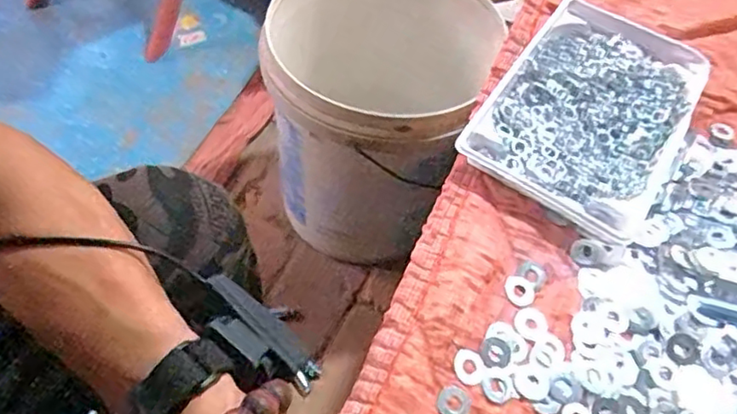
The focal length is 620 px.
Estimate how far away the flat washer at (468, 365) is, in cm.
41.4
